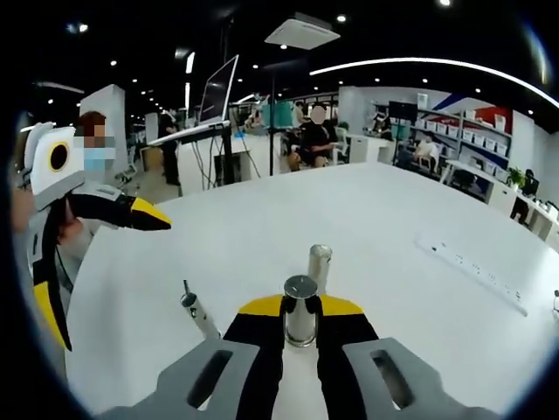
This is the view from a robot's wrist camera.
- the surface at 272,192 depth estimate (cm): 45.1
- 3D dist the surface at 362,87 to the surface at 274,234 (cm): 633.9
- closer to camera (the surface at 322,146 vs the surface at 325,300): surface at 325,300
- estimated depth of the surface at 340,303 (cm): 9.7
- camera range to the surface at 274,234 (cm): 29.3
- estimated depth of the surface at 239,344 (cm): 6.0
